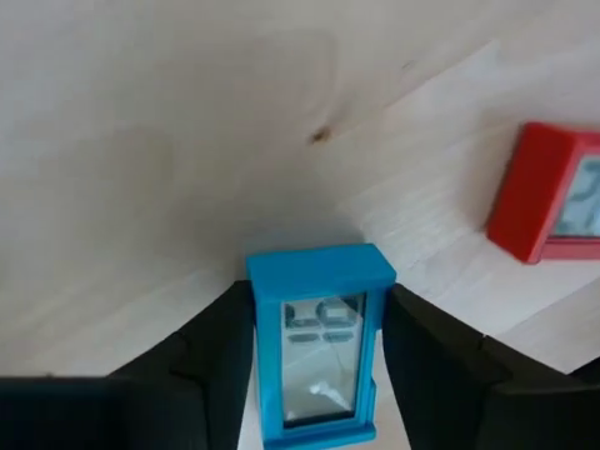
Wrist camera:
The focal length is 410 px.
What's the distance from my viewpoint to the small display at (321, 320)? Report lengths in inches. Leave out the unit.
4.1

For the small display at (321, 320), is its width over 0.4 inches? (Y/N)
Y

